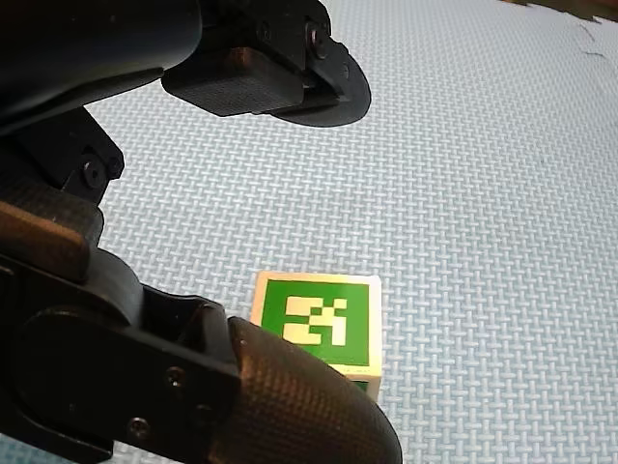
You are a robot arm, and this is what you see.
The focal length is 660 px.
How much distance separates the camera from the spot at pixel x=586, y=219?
27.7 centimeters

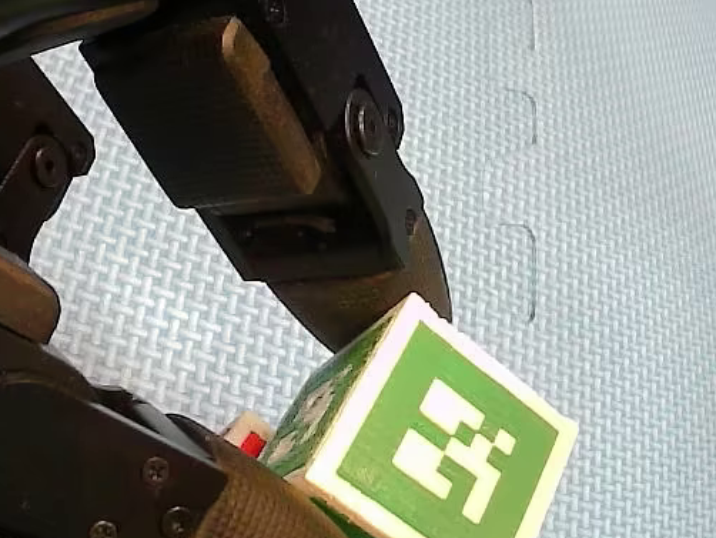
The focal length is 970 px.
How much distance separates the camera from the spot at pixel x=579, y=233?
34.3 centimeters

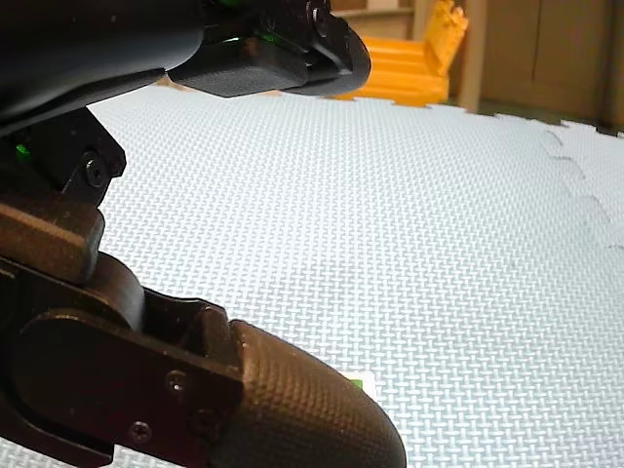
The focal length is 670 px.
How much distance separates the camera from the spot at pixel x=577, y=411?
20.7 centimeters

